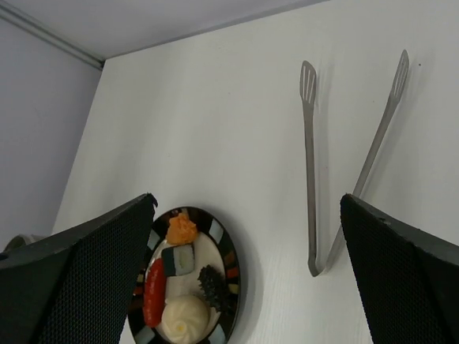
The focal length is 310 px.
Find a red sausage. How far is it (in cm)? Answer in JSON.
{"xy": [155, 281], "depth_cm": 45.7}
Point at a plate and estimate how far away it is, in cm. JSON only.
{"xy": [213, 245], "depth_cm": 43.6}
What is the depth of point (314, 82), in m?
0.435
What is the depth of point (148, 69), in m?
0.693
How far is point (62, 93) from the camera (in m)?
0.800
